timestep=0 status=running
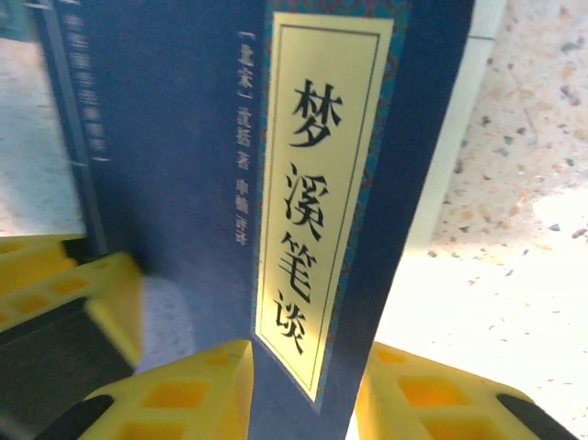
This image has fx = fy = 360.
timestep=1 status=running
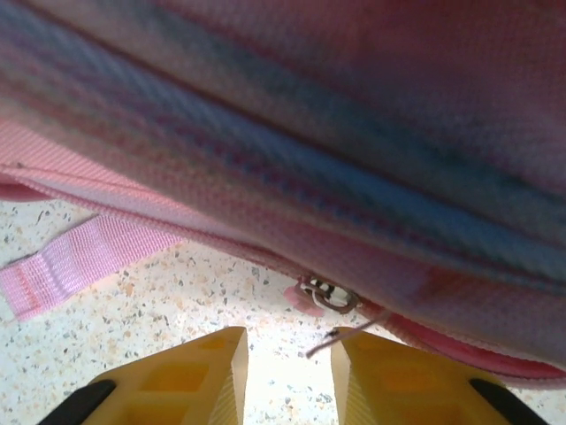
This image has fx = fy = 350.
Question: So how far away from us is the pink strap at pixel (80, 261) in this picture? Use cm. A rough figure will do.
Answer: 15 cm.

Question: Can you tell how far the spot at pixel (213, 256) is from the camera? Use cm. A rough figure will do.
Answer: 14 cm.

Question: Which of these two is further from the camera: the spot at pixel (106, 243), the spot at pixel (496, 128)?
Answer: The spot at pixel (106, 243).

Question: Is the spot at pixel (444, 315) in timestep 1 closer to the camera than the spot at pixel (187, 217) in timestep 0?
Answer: Yes.

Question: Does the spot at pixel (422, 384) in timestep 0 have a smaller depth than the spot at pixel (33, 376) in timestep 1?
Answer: Yes.

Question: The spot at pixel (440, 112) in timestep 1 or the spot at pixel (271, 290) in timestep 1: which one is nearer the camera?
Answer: The spot at pixel (440, 112) in timestep 1.

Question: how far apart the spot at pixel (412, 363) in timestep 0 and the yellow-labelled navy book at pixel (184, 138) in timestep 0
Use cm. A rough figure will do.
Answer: 9 cm.

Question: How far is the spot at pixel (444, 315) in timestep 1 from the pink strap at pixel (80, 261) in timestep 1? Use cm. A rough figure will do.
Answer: 15 cm.

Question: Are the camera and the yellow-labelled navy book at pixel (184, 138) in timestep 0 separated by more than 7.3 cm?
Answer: Yes.

